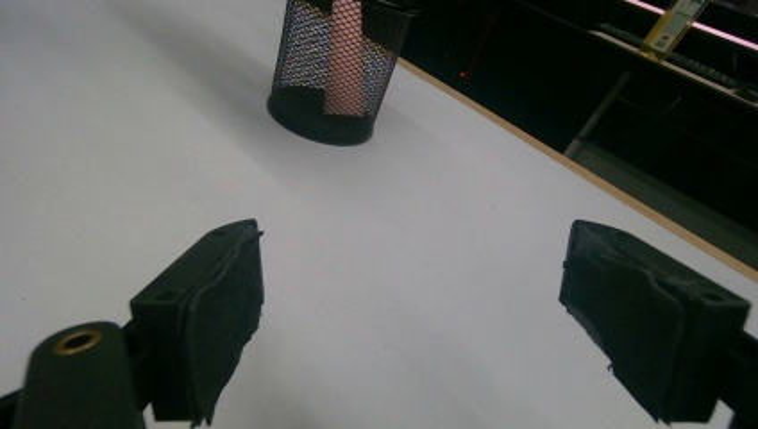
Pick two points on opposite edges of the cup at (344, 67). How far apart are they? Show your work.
Actual size ≈ 7.8 cm
Edges: (277, 54), (391, 77)
Size in pixels = √((391 - 277)² + (77 - 54)²) = 116 px
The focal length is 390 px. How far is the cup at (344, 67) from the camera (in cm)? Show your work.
Depth = focal length · actual size / size in pixels = 390 · 7.8 / 116 = 26.2 cm
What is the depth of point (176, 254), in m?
0.163
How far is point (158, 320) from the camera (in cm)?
6.0
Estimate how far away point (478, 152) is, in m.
0.354
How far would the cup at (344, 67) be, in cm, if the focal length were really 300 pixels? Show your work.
Depth = focal length · actual size / size in pixels = 300 · 7.8 / 116 = 20.2 cm
